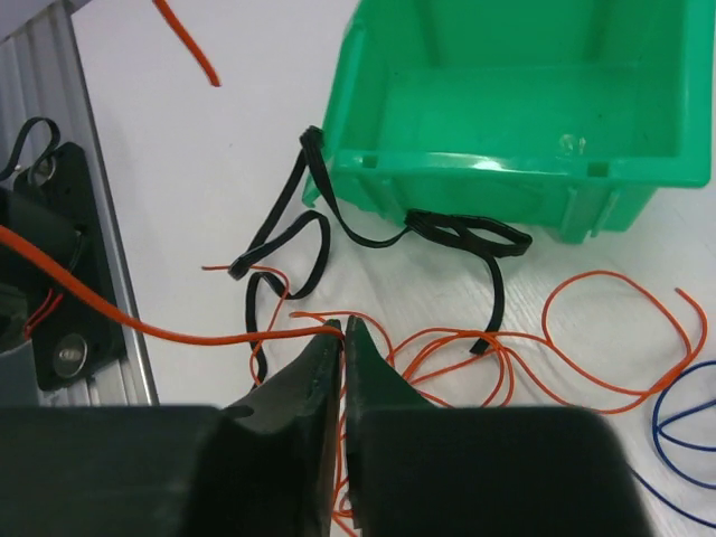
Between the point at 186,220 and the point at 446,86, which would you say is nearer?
the point at 446,86

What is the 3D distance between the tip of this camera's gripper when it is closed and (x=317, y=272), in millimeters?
118

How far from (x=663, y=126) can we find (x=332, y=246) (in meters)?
0.174

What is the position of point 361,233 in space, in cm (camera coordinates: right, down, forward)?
(0.1, -2.3, 26.7)

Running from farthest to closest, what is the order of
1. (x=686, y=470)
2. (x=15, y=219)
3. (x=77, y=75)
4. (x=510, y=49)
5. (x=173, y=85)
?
1. (x=77, y=75)
2. (x=173, y=85)
3. (x=15, y=219)
4. (x=510, y=49)
5. (x=686, y=470)

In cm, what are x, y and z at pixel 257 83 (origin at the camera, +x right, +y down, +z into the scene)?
(-7.6, -14.1, 32.9)

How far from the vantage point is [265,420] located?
2.69 inches

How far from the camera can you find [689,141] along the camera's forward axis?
0.502 feet

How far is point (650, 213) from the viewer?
0.220 metres

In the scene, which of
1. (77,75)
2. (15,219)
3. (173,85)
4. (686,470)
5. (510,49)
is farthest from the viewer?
(77,75)

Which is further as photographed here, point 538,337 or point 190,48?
point 190,48

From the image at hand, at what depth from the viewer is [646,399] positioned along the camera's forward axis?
0.200 meters

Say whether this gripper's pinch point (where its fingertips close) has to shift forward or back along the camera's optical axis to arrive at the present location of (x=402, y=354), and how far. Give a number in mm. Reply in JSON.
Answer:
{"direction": "forward", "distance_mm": 91}

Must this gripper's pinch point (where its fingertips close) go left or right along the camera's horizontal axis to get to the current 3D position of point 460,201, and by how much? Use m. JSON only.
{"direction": "right", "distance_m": 0.054}

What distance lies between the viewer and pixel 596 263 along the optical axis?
0.728 feet

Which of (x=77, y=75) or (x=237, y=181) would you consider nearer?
(x=237, y=181)

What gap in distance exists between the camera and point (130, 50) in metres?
0.389

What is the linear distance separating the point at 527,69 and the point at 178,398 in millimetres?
293

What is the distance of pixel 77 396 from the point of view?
0.985ft

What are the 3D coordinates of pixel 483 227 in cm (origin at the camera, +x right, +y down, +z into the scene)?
(6.7, -2.4, 23.8)

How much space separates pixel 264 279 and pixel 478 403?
141mm

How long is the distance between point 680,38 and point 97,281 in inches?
13.96

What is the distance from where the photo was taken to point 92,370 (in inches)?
11.71

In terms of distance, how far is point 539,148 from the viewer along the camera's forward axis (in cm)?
24.7

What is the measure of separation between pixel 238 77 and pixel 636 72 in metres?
0.265

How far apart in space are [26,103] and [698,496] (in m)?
0.571

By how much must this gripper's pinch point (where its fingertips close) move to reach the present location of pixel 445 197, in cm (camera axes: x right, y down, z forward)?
(4.6, -5.5, 6.3)
